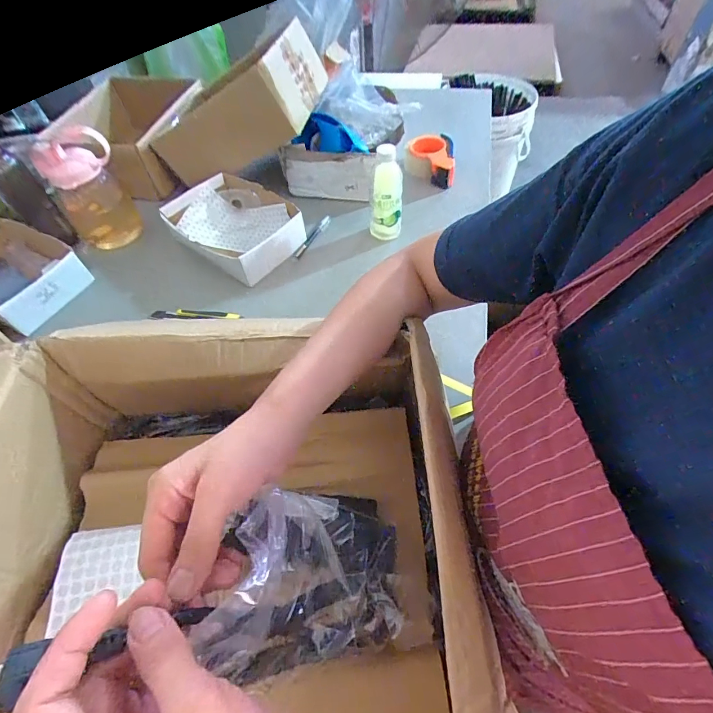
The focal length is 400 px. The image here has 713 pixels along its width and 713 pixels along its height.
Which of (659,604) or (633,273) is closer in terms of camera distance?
(659,604)

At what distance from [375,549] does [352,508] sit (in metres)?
0.041

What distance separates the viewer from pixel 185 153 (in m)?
0.960

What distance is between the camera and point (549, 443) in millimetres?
217

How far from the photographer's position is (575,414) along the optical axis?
0.201m

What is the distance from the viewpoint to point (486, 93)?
1150 millimetres

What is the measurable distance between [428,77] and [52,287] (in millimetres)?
1480

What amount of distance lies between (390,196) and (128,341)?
0.489 meters

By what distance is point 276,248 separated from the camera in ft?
2.351

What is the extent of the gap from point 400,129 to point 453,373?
1.868 ft

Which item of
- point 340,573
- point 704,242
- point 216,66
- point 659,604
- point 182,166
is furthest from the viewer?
point 216,66

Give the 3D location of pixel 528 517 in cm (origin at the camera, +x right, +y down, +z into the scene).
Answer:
(9.7, 9.1, 22.4)

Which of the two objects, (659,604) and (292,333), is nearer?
(659,604)

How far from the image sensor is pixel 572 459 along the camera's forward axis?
201 millimetres

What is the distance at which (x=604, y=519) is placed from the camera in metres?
0.181

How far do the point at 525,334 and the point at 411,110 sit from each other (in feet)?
2.613

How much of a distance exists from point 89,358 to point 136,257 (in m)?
0.459

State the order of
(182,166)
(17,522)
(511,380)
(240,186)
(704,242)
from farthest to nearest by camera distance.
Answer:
(182,166) → (240,186) → (17,522) → (511,380) → (704,242)

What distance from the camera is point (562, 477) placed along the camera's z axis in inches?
8.08

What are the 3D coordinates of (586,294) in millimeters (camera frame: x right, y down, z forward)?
(129, -34, 223)

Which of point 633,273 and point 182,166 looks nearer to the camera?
point 633,273

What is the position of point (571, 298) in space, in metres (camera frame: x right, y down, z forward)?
(0.123, -0.033, 0.228)

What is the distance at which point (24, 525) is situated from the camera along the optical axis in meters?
0.367
